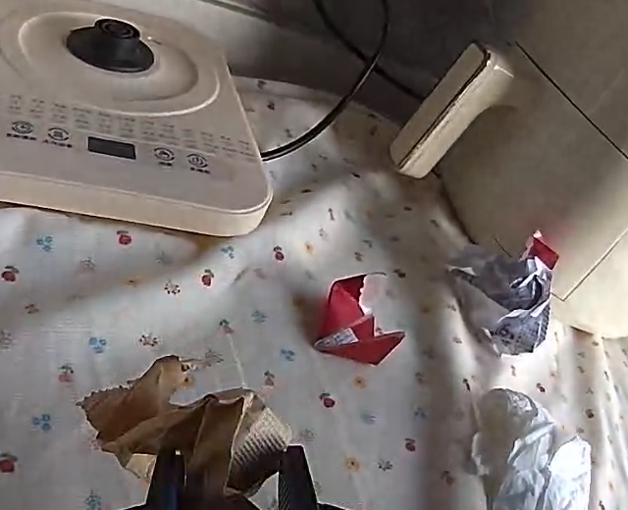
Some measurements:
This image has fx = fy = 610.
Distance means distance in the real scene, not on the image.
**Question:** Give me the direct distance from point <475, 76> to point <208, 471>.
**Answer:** 0.338 m.

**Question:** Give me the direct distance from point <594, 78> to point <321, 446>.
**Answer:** 0.290 m.

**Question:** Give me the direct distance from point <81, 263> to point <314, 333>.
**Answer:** 0.116 m.

